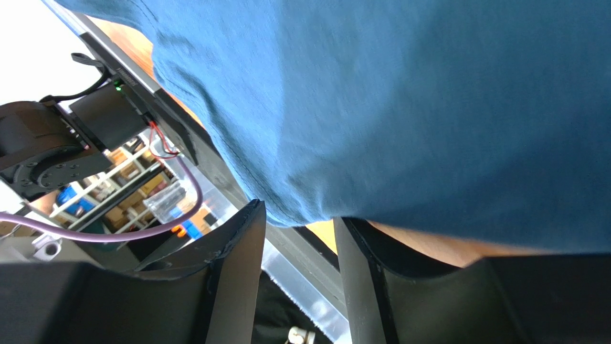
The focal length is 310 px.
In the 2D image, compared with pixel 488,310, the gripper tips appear higher.
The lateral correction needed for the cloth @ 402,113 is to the right.
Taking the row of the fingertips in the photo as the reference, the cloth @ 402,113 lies above it.
